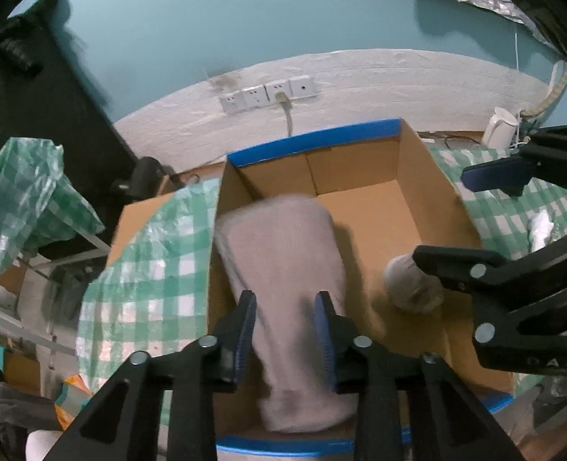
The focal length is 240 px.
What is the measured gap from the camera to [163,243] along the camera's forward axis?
0.37 m

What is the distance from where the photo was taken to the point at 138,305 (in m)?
0.32

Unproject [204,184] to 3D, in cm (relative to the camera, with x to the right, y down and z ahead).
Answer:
(-14.2, -8.3, 40.3)

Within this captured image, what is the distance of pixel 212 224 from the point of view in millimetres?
370

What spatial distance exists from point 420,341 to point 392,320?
42mm

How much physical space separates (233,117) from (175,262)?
2.167 feet

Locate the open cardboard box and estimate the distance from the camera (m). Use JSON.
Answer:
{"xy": [418, 223], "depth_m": 0.265}

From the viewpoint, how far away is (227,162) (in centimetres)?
27.8

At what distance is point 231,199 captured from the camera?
270 mm

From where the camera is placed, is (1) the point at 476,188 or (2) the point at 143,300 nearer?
(1) the point at 476,188

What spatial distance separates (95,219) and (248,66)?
0.66 meters

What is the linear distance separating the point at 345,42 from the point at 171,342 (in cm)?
88.5

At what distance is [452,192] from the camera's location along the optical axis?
0.551 feet

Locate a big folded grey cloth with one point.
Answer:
(284, 268)

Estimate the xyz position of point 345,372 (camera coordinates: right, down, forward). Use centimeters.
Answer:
(2.1, 4.9, 6.9)

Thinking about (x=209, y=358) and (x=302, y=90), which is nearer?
(x=209, y=358)

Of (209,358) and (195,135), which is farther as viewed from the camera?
(195,135)

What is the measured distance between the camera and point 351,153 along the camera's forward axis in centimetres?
28.0

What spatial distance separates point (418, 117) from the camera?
77.3 centimetres
